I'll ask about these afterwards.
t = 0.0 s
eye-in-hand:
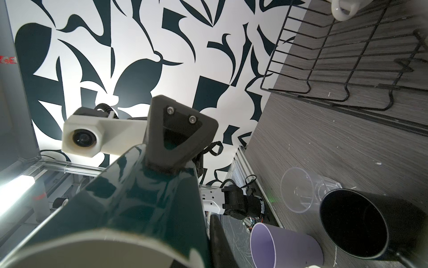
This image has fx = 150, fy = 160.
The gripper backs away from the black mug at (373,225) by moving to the left.
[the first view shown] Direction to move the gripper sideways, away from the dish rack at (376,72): left.
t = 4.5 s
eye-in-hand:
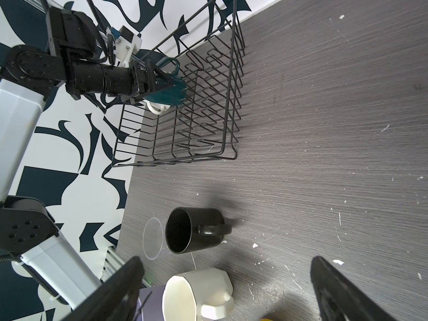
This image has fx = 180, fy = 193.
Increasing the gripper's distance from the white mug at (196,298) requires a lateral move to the right.
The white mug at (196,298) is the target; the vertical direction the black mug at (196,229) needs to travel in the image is down.
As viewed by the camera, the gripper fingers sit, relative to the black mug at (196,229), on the right.
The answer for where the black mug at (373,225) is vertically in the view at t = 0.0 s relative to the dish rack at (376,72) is down.
